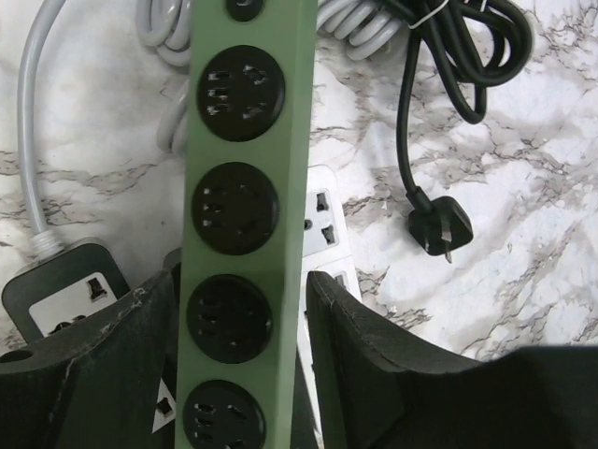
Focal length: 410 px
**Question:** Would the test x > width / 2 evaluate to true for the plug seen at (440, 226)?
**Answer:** yes

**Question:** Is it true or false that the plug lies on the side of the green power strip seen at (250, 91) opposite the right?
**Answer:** false

